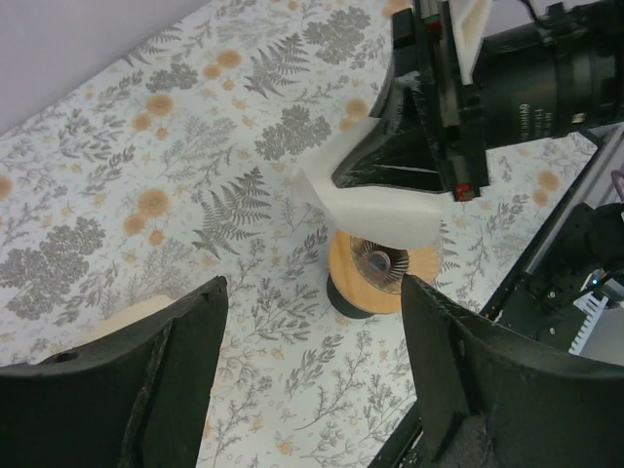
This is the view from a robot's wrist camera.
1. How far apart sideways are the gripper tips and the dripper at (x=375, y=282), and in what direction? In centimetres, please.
6.6 cm to the right.
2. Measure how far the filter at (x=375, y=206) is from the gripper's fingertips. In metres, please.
0.121 m.
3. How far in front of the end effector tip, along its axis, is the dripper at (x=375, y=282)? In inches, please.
5.9 in.
